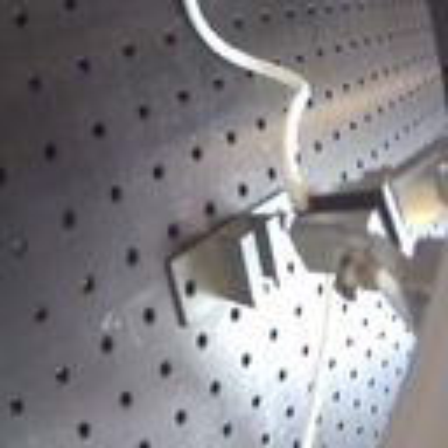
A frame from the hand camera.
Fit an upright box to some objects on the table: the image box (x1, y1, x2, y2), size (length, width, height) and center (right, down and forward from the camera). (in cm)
- metal bracket: [168, 192, 290, 326]; [8.8, 3.1, 2.9]; [1.5, 1.3, 20.4] cm

